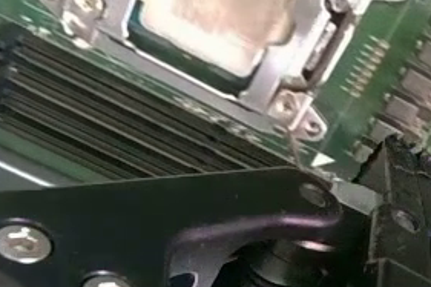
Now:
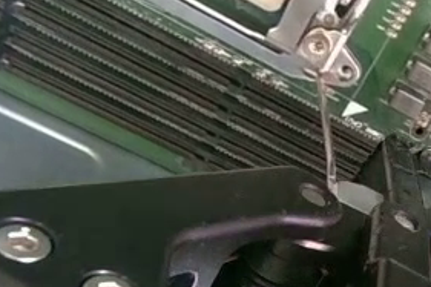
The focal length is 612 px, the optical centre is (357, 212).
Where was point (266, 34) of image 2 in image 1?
[238, 96]
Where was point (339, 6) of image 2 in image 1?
[305, 71]
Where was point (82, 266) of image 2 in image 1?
on the gripper
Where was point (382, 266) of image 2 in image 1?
on the gripper
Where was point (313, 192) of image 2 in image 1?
on the gripper
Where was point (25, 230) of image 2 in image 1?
on the gripper
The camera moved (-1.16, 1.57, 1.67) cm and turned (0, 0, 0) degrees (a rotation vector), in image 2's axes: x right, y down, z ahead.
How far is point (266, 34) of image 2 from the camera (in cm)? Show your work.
In image 1: (238, 96)
Lens distortion: small
Corrected for the turn = (238, 96) rotated by (0, 0, 0) degrees = (238, 96)
Shift in y = 96 - 34 = 62 px
Pixels from centre = 96 - 212 = -116 px
Depth = (focal length · move down - pixels from centre · move ahead) / shift = (612 · 1.57 - (-116) · 1.67) / 62 = (960.84 - (-193.72)) / 62 = 1154.56 / 62 = 18.6 cm
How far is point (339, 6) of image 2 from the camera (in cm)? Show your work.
In image 1: (305, 71)
Lens distortion: small
Corrected for the turn = (305, 71) rotated by (0, 0, 0) degrees = (305, 71)
Shift in y = 71 - 6 = 65 px
Pixels from centre = 71 - 212 = -141 px
Depth = (focal length · move down - pixels from centre · move ahead) / shift = (612 · 1.57 - (-141) · 1.67) / 65 = (960.84 - (-235.47)) / 65 = 1196.31 / 65 = 18.4 cm
